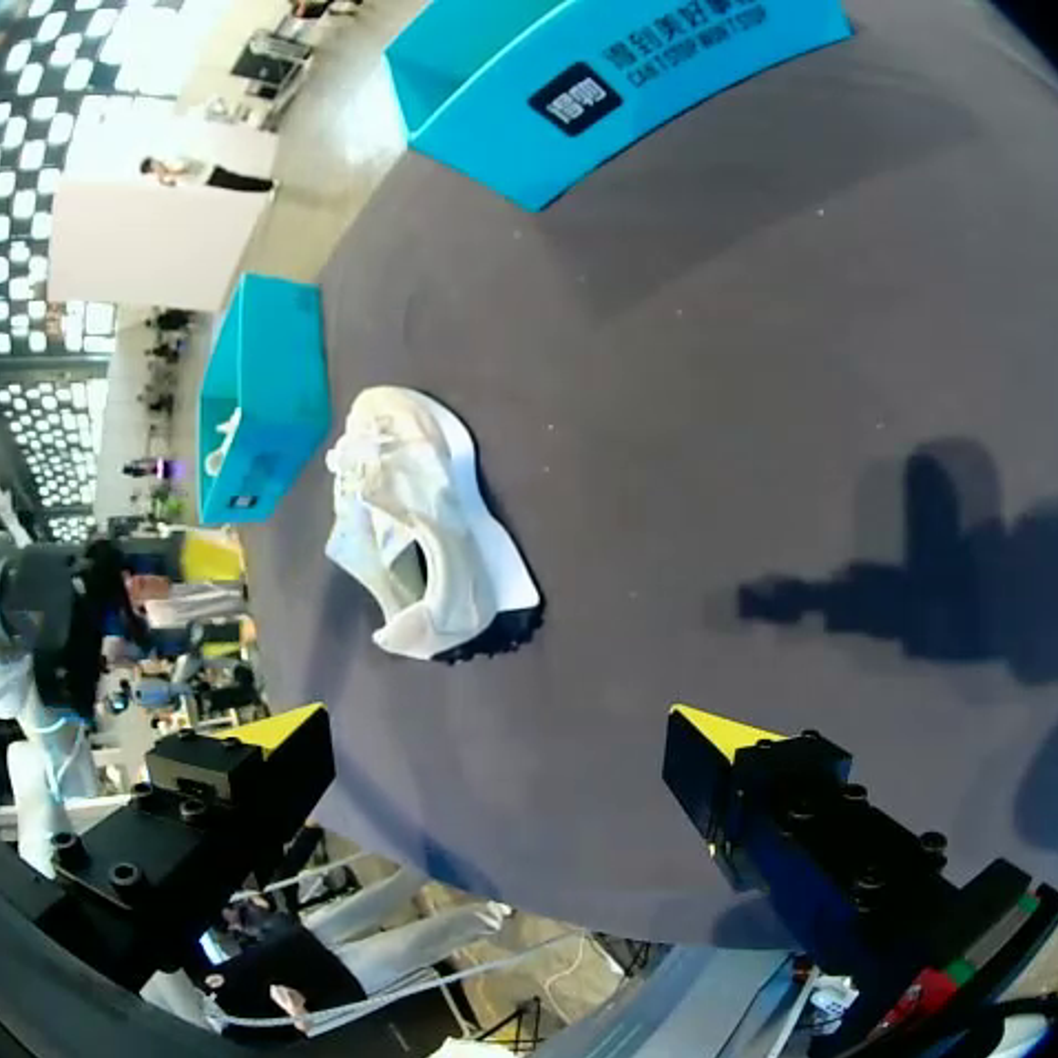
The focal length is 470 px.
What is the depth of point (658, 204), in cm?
26.1
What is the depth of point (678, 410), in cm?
27.5
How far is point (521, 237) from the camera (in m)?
0.355
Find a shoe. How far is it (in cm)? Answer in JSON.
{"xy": [428, 534], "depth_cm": 33.6}
